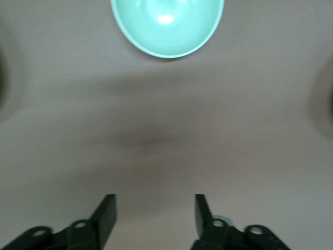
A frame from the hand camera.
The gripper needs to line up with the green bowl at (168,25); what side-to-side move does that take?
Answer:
right by 1.0 cm
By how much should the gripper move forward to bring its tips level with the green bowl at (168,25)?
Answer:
approx. 14.3 cm
